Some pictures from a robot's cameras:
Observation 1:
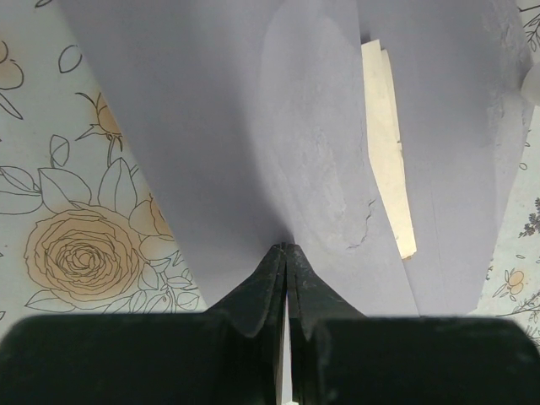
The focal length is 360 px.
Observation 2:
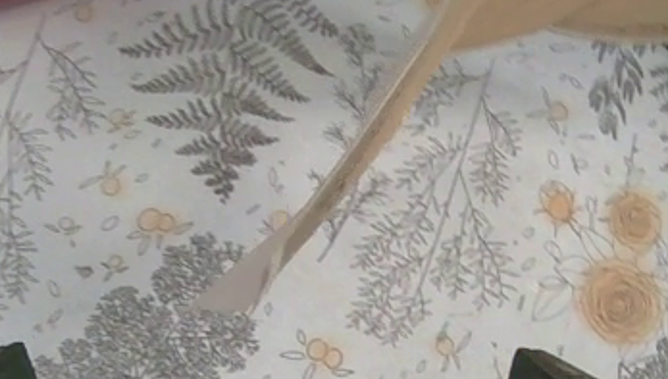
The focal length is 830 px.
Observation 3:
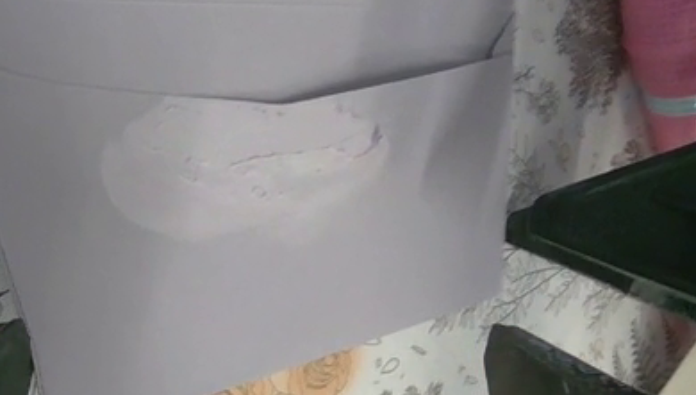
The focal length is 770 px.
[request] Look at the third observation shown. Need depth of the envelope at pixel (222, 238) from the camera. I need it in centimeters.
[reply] 21.8 centimetres or so.
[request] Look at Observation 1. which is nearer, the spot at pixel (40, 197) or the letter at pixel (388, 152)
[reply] It's the spot at pixel (40, 197).
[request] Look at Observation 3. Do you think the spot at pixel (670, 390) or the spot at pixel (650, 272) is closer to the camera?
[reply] It looks like the spot at pixel (650, 272) is nearer.
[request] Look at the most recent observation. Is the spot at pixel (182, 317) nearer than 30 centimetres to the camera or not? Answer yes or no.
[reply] yes
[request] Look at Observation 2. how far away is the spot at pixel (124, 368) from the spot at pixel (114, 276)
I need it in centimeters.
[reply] About 4.2 centimetres.
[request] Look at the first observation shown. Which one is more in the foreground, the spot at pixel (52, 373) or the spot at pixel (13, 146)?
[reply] The spot at pixel (52, 373) is the nearer one.
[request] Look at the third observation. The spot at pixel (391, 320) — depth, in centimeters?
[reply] Approximately 27.2 centimetres.
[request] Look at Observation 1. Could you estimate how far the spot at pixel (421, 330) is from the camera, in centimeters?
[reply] About 3.2 centimetres.
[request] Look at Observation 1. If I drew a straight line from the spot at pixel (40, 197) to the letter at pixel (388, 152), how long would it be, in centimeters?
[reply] 13.0 centimetres
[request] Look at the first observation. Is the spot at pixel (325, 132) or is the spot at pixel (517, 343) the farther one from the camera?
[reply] My answer is the spot at pixel (325, 132).
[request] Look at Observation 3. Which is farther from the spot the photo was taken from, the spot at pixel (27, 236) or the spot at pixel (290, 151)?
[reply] That's the spot at pixel (290, 151).
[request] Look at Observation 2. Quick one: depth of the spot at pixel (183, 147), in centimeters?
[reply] Somewhere near 38.8 centimetres.
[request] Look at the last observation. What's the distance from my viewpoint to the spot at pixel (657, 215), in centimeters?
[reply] 23.5 centimetres.
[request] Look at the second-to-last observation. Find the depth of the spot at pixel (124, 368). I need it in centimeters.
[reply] 35.3 centimetres.
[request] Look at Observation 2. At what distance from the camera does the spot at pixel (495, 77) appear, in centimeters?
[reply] 42.4 centimetres.
